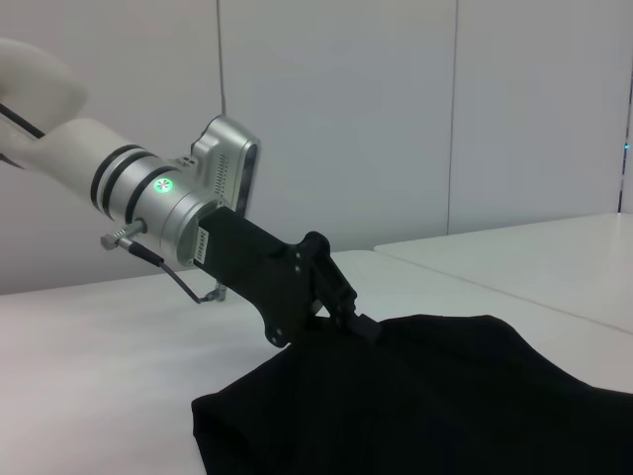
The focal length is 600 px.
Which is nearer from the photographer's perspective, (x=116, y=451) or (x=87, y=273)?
(x=116, y=451)

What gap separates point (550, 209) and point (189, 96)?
69.3 cm

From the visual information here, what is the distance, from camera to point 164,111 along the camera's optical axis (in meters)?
0.755

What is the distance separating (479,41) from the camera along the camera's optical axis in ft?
3.124

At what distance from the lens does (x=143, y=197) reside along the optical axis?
407 mm

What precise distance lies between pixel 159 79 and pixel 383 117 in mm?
334

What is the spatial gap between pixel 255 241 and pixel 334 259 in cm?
43.5

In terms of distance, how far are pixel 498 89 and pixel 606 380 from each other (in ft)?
2.169

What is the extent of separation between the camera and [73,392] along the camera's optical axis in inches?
17.08

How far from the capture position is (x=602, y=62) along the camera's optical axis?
1083mm

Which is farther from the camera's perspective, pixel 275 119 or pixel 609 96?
pixel 609 96

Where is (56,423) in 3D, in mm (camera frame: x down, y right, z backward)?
(118, -171, -389)

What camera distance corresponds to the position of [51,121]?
44.0 centimetres

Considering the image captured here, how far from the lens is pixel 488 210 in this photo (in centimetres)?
104.6

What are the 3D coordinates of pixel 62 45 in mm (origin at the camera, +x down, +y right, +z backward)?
(-222, -297, -691)

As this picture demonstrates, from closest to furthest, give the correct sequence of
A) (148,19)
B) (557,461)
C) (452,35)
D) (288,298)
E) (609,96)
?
(557,461) < (288,298) < (148,19) < (452,35) < (609,96)

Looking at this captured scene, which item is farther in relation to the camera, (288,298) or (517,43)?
(517,43)

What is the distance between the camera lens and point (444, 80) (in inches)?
37.02

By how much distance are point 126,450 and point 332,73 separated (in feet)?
2.047

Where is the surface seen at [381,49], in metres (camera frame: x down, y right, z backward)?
(-0.276, 0.085, -0.876)

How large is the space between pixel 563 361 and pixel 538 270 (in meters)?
0.301

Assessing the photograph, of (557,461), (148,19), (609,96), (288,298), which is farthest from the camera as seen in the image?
(609,96)

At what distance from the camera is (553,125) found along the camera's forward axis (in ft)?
3.500
